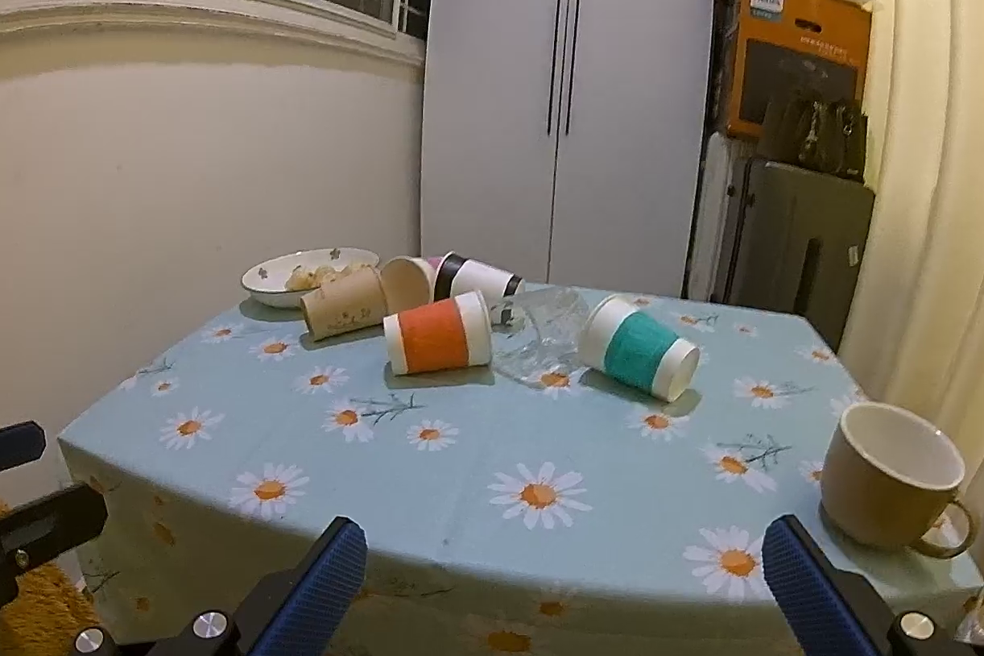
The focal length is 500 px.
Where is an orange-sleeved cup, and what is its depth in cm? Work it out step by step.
Position in the image: (439, 334)
Edges: (388, 343), (491, 327)
Apparent size = √((491 − 388)² + (343 − 327)²) = 104 px
Physical size ≈ 9.2 cm
Distance from the camera = focal length × physical size / apparent size = 500 × 9.2 / 104 = 44.2 cm
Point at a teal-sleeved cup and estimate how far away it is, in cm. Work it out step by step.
Position in the image: (638, 348)
Edges: (621, 385), (654, 319)
Apparent size = √((654 − 621)² + (385 − 319)²) = 74 px
Physical size ≈ 6.5 cm
Distance from the camera = focal length × physical size / apparent size = 500 × 6.5 / 74 = 43.9 cm
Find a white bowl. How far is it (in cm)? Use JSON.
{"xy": [310, 276], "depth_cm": 59.2}
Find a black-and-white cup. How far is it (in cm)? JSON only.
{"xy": [479, 277], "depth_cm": 52.9}
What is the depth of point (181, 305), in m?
0.719
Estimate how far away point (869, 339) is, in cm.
117.7
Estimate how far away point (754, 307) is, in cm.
129.5
